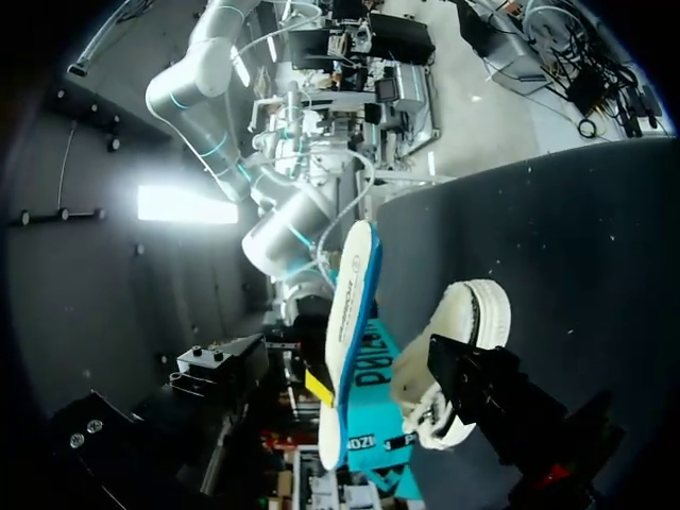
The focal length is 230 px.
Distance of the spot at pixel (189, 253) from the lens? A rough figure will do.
Somewhere near 11 feet.

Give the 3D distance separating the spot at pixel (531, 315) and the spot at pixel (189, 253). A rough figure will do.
About 14 feet.

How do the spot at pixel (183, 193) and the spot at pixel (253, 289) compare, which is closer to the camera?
Should be the spot at pixel (183, 193).

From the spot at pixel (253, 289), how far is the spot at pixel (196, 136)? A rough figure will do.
22 feet or so.

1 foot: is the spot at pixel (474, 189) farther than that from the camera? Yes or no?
no

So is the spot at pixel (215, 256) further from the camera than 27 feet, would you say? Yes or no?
no

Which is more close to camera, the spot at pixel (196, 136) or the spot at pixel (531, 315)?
The spot at pixel (531, 315), by the look of it.

